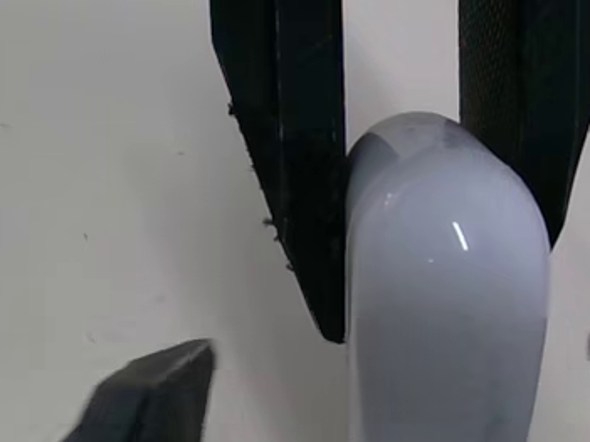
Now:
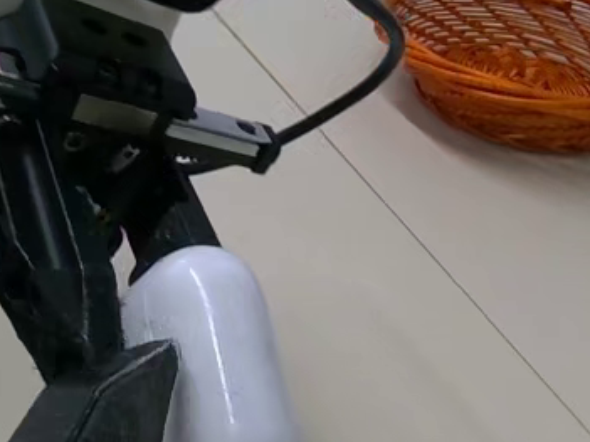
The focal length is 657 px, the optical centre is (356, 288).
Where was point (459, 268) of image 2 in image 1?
hidden
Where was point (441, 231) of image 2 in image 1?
hidden
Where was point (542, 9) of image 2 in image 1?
out of view
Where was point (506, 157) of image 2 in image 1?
out of view
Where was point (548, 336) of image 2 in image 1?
out of view
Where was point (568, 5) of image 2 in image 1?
out of view
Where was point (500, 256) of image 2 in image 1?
out of view
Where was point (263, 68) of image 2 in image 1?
out of view
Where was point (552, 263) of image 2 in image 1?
out of view
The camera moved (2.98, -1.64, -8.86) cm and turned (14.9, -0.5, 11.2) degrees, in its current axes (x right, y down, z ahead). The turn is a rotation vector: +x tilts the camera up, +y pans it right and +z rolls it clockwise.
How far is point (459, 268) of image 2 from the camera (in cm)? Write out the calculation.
Match in image 1: hidden, so can't triangulate
Depth ≈ 41.9 cm
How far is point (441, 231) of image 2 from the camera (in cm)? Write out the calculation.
Match in image 1: hidden, so can't triangulate
Depth ≈ 44.4 cm
